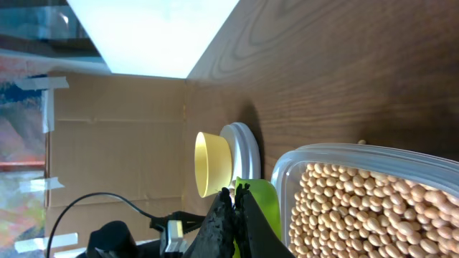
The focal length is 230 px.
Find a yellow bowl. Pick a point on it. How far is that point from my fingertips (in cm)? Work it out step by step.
Where the fingertips would meet: pixel (226, 213), depth ≈ 9.5 cm
Yellow bowl: pixel (212, 153), depth ≈ 38.3 cm
Forward = object depth − fingertip depth = 38.3 − 9.5 = 28.8 cm
Right of the fingertips ≈ -2.4 cm
Down from the fingertips ≈ 0.7 cm
Distance = √(forward² + right² + down²) = √(28.8² + (-2.4)² + 0.7²) = 28.9 cm
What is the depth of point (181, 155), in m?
1.17
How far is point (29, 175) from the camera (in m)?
0.98
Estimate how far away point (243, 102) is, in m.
0.46
